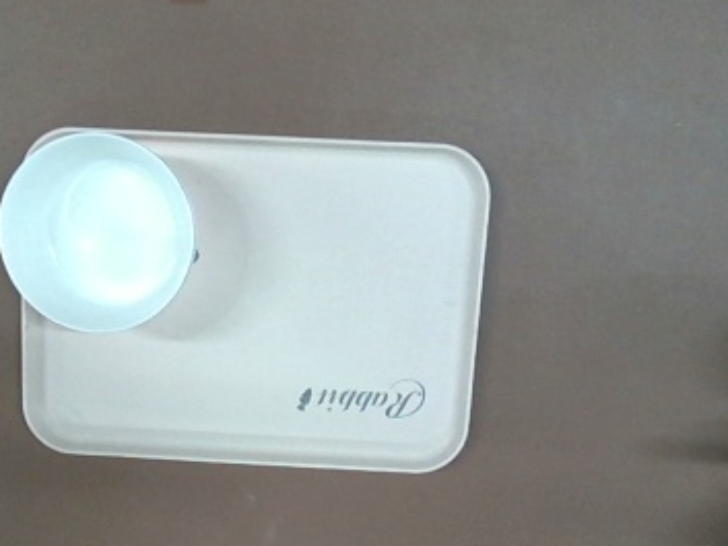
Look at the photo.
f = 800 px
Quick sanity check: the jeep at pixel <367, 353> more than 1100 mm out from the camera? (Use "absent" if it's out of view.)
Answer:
absent
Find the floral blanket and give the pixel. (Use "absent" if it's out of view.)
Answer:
absent
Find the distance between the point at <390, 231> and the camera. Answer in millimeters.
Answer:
540 mm.
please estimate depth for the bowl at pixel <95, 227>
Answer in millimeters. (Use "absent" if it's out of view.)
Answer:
510 mm.
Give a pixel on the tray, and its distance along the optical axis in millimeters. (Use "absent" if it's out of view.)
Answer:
<382, 287>, 543 mm
